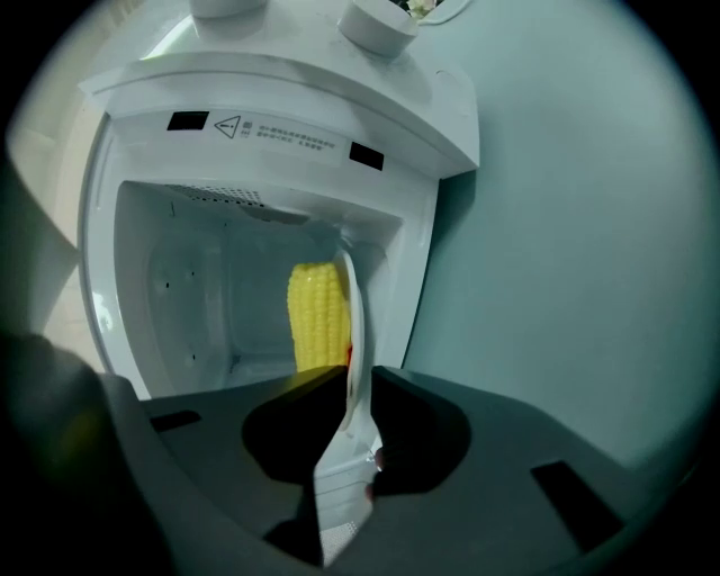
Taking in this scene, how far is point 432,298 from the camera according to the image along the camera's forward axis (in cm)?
12.5

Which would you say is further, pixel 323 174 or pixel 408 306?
pixel 408 306

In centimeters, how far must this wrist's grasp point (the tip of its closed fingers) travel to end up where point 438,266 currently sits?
9.5

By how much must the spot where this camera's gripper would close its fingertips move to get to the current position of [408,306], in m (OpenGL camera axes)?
(0.044, 0.036, -0.024)

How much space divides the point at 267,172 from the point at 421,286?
0.126 metres

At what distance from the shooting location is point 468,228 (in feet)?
0.326

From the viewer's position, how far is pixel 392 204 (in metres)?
0.104

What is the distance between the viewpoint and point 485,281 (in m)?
0.089

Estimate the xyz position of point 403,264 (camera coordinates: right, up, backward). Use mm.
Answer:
(30, 14, -120)

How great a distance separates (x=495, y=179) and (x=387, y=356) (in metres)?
0.150

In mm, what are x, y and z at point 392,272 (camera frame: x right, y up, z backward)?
(22, 9, -123)

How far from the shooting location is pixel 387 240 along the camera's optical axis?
123mm

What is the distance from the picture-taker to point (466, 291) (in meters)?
0.101

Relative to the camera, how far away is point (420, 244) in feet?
0.393

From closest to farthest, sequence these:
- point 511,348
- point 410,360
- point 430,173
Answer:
point 511,348 < point 430,173 < point 410,360

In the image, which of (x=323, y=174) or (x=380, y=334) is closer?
(x=323, y=174)

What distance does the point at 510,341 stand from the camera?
0.073m

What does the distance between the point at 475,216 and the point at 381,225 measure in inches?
2.57

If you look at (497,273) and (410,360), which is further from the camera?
(410,360)

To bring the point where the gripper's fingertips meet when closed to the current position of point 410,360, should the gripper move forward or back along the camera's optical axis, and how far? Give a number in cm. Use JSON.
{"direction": "forward", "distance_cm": 3.4}

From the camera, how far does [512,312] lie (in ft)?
0.243

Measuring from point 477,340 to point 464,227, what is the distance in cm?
7.4

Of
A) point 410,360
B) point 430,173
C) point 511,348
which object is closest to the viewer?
point 511,348

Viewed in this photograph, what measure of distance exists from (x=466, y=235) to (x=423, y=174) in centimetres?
5.3

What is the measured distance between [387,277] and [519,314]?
8.7 cm

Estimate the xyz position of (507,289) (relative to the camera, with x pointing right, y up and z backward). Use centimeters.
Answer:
(8.1, -0.3, -7.7)
